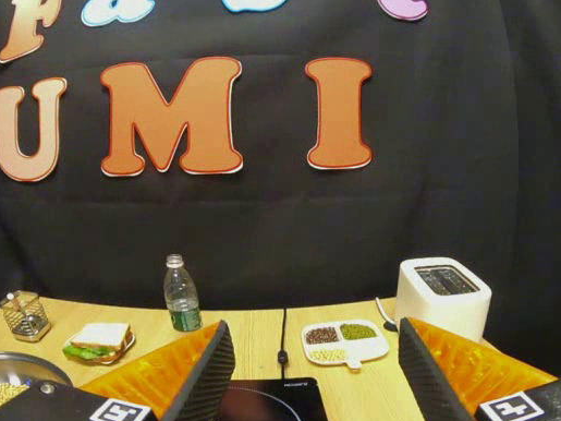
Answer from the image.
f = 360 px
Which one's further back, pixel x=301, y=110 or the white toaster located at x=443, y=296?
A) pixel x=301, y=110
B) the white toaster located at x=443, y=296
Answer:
A)
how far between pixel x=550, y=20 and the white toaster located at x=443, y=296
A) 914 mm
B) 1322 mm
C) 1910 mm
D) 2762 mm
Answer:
A)
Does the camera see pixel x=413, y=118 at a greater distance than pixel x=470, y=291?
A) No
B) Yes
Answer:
B)
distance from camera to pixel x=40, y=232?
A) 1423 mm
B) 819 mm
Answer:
B)
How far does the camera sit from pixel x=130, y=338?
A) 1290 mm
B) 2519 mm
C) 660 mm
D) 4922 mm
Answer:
C)
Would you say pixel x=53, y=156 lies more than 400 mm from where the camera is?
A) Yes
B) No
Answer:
A)
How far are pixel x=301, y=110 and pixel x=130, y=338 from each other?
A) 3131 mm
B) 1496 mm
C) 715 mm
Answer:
C)
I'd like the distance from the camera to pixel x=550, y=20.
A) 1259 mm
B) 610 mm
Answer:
B)
